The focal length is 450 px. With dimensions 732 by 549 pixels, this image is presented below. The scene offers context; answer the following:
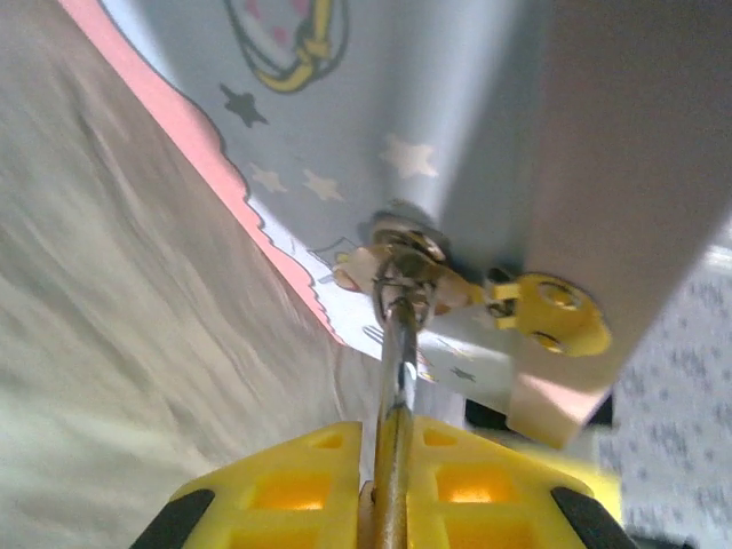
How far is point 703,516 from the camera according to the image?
557 millimetres

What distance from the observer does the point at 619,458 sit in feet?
1.993

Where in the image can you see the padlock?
(405, 260)

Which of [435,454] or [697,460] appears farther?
[697,460]

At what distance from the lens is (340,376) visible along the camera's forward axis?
161 millimetres

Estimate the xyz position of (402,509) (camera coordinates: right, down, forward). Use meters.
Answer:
(0.004, 0.033, 0.062)

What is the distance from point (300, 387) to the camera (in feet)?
0.454

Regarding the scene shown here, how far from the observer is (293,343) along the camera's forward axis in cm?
12.7

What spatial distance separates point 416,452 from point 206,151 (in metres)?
0.061

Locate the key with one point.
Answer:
[396,366]

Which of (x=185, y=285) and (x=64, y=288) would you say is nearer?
(x=64, y=288)

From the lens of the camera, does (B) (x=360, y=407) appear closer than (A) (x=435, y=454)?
No

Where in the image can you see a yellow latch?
(555, 313)

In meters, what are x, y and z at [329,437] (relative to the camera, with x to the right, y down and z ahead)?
(-0.007, 0.029, 0.080)

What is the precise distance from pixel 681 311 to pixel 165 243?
78.1 centimetres

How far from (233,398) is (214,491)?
5.0 centimetres

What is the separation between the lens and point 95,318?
0.238ft

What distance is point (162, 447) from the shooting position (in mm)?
95

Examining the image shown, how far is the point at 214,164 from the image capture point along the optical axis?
0.259 ft

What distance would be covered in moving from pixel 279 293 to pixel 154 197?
4.5 centimetres
